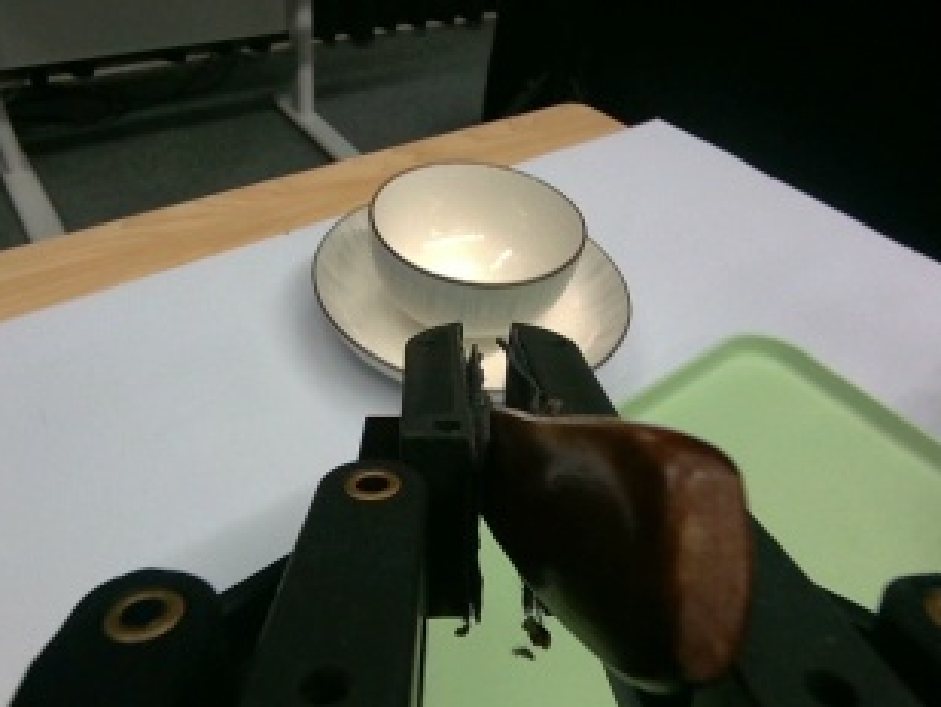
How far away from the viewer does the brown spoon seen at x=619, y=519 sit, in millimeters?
59 millimeters.
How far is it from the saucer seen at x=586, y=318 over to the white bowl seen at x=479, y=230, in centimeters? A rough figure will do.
8 centimeters.
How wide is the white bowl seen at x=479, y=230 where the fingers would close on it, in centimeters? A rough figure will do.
11 centimeters.
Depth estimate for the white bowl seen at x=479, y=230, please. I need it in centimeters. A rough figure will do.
40 centimeters.
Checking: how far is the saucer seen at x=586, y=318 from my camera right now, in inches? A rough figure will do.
15 inches.
